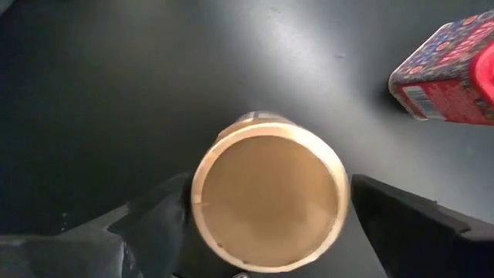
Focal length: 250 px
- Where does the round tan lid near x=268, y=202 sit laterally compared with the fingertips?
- Left 0.3 cm.
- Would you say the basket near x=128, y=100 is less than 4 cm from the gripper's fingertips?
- I don't see the basket anywhere in the frame.
